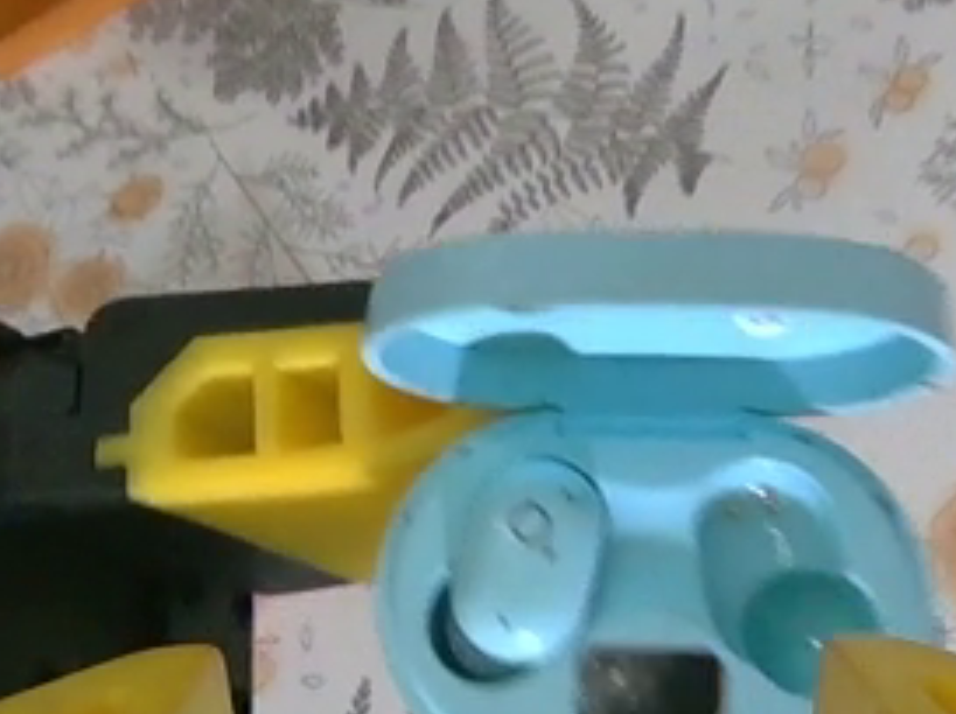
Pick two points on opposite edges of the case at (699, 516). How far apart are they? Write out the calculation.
Physical size ≈ 5.5 cm
Opposite edges: (397, 516), (901, 516)
Size in the image = 901 - 397 = 504 px
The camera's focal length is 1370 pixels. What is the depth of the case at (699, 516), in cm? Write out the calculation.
Depth = focal length · physical size / size in the image = 1370 · 5.5 / 504 = 15.0 cm
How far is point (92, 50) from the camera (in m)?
0.556
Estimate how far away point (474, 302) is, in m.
0.127
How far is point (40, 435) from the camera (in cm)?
16.3
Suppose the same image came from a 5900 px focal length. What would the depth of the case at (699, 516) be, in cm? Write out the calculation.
Depth = focal length · physical size / size in the image = 5900 · 5.5 / 504 = 64.4 cm
